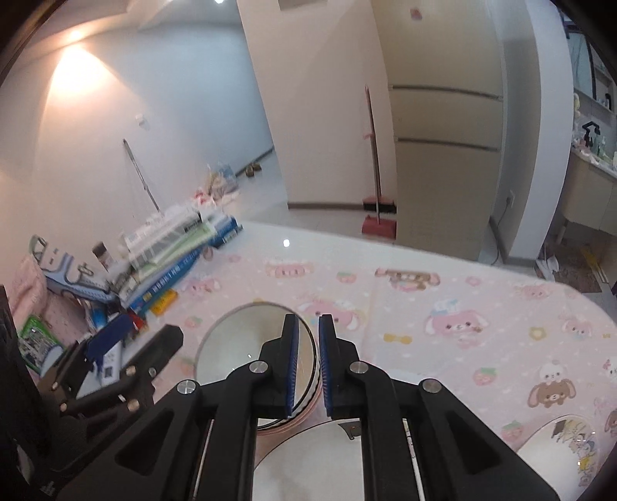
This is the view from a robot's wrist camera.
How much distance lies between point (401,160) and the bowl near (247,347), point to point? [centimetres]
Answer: 104.0
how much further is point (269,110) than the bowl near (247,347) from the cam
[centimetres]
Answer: 125.7
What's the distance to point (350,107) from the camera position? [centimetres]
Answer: 125.7
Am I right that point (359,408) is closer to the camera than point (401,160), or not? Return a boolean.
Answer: true
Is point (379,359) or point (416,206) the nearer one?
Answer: point (379,359)
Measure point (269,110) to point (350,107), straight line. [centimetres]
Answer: 60.5
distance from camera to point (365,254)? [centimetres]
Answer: 38.0
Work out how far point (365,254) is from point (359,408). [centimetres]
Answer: 32.9
